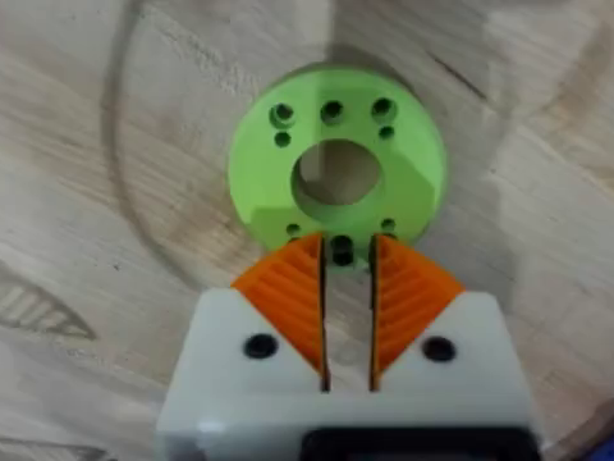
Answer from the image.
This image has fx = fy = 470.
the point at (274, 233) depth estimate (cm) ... 20.2
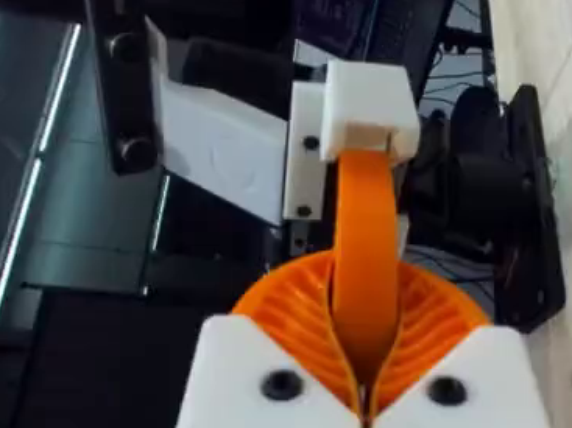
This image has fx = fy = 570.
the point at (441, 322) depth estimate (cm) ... 15.9
